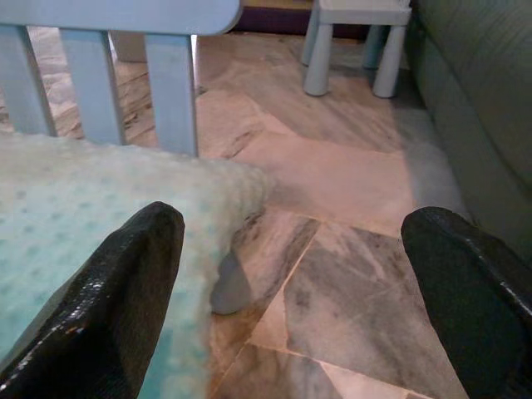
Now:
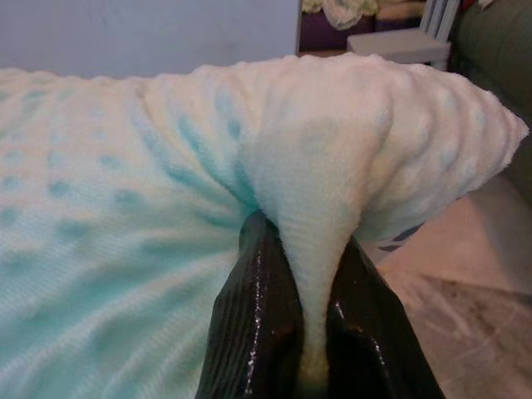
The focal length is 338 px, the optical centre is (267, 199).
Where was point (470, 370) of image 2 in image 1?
[378, 307]
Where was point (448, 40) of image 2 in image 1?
[409, 5]
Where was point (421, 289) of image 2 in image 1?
[350, 239]
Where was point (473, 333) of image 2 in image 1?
[387, 278]
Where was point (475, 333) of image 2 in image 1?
[388, 278]
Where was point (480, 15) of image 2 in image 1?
out of view
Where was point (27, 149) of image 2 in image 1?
out of view
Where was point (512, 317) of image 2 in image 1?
hidden
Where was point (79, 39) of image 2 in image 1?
out of view
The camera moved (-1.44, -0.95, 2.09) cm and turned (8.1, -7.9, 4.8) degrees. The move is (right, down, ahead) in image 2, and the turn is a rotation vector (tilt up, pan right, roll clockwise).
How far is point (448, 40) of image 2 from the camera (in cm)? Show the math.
In image 1: (409, 5)
Lens distortion: small
Without the rotation = (409, 5) rotated by (-8.1, 7.9, -4.8) degrees = (440, 41)
Parallax in x = 440 - 448 = -8 px, too small to triangulate
Estimated depth ~ 102.6 cm
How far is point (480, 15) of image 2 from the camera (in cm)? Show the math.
In image 1: out of view, so can't triangulate
Estimated depth ~ 89.4 cm
